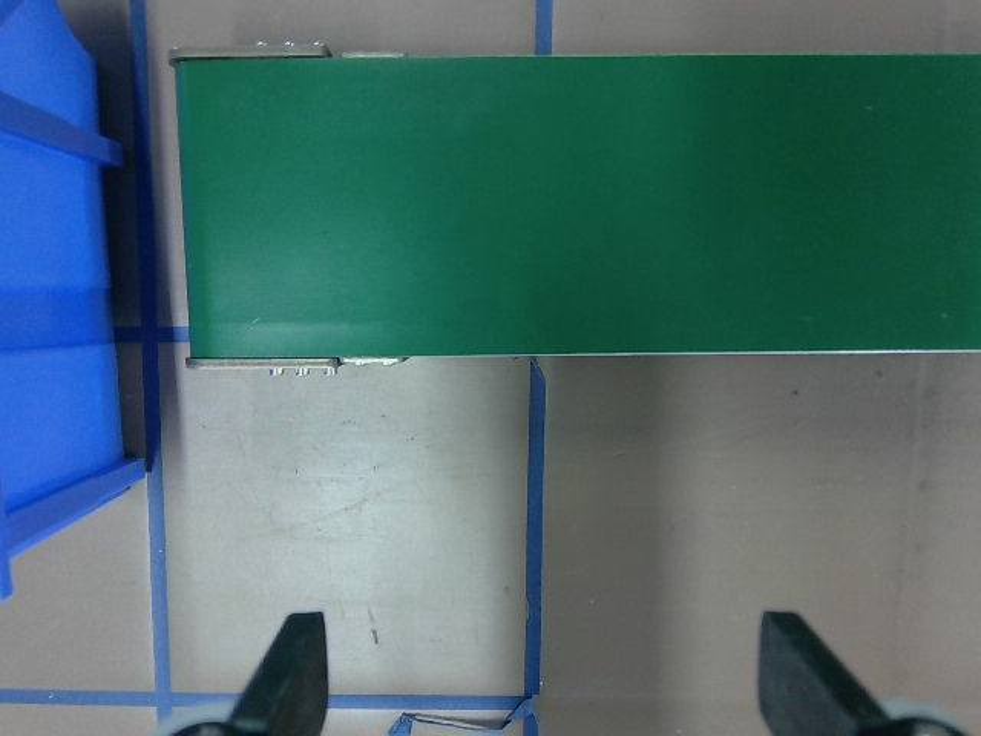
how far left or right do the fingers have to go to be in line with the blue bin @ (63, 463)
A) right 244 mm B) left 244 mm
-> B
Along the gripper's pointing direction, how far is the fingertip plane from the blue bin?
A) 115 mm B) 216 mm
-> B
